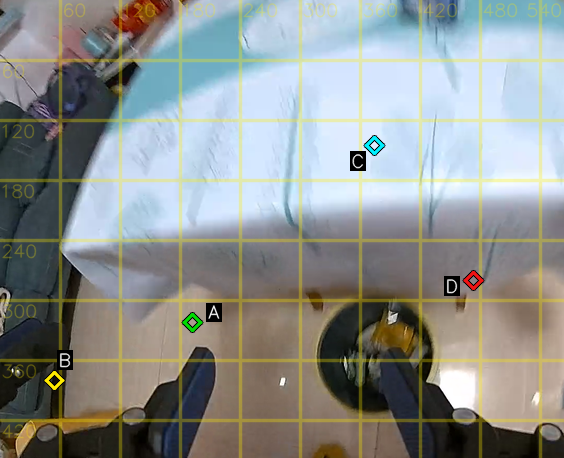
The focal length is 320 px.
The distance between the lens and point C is 20.0 cm.
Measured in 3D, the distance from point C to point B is 179.5 cm.
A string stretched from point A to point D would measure 94.0 cm.
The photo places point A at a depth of 101.5 cm.
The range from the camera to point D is 25.2 cm.
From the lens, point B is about 120.2 cm away.
